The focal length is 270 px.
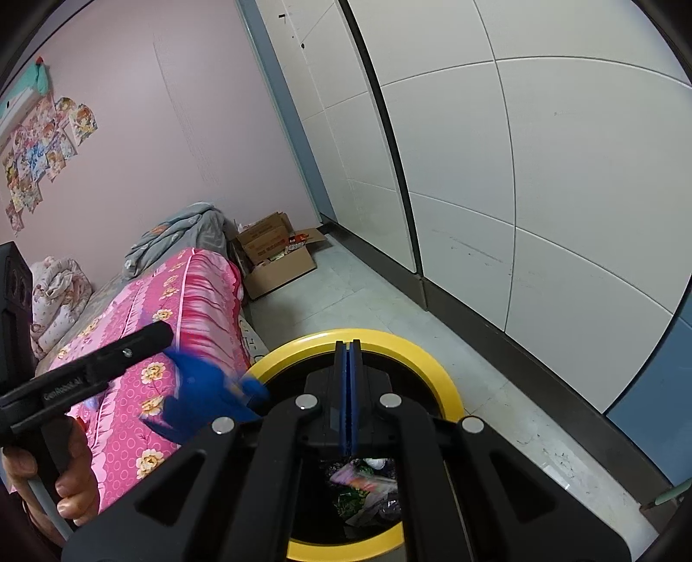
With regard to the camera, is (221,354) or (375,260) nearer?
(221,354)

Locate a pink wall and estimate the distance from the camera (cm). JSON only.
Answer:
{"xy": [173, 130], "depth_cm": 119.3}

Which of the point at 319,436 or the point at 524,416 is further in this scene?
the point at 524,416

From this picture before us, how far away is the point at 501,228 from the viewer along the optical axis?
473 mm

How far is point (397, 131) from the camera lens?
2.004ft

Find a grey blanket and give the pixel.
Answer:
(186, 234)

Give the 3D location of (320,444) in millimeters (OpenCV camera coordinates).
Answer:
(-8, 48, 67)

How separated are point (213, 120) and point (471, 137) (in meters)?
1.56

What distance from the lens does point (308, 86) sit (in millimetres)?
882

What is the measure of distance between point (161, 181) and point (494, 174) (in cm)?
176.7

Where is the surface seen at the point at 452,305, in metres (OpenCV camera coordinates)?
(0.338, 0.081, 0.816)

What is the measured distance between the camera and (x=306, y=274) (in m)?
1.57

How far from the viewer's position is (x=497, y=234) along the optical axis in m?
0.49

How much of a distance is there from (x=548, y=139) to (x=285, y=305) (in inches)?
52.01

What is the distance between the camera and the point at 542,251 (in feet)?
1.29

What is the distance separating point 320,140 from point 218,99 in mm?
850

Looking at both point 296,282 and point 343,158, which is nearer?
point 343,158

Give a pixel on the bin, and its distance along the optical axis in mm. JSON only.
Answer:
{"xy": [432, 368], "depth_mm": 249}

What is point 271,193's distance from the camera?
1.66 m

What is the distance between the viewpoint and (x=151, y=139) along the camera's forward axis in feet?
3.77
